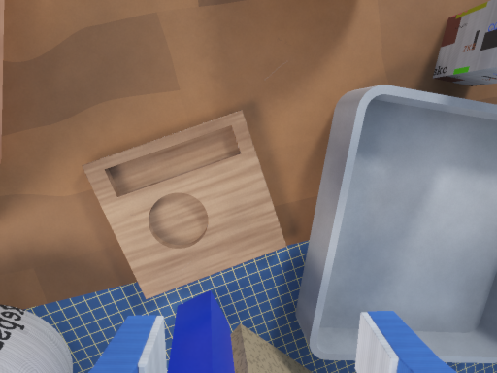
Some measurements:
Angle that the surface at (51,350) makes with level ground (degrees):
75°
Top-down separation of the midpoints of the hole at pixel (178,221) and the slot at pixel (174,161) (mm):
37 mm
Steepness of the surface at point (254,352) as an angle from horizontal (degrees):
90°
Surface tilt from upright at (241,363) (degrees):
0°
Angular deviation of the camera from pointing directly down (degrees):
15°
